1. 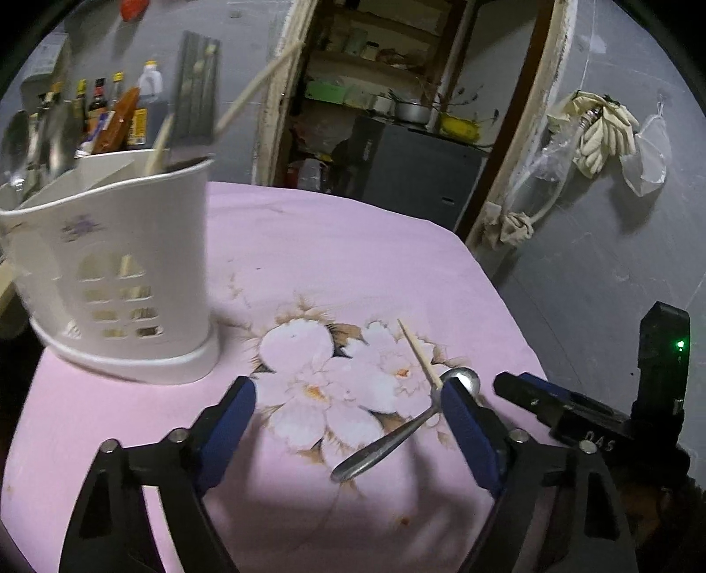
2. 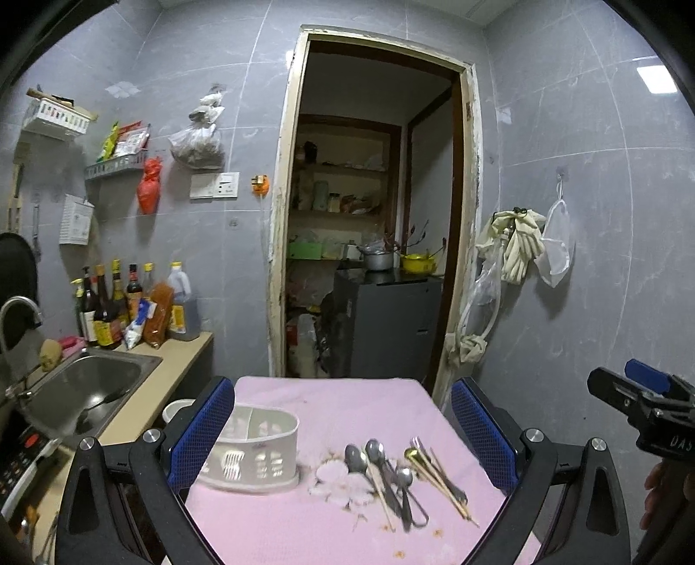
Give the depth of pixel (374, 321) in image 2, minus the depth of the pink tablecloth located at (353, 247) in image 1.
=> 1047 millimeters
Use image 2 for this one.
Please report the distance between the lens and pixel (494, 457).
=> approximately 65 millimeters
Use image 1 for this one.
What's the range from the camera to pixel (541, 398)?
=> approximately 132 millimeters
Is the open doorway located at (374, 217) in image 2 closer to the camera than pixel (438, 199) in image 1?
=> no
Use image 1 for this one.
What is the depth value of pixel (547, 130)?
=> approximately 514 millimeters
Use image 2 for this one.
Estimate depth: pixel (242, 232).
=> approximately 813 millimeters
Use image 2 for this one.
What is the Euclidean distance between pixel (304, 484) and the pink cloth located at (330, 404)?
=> approximately 220 millimeters
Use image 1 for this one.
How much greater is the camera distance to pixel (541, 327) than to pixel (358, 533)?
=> approximately 562 millimeters
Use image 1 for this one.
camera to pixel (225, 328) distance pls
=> approximately 188 millimeters
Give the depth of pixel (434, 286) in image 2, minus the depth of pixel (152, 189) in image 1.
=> 1331 millimeters
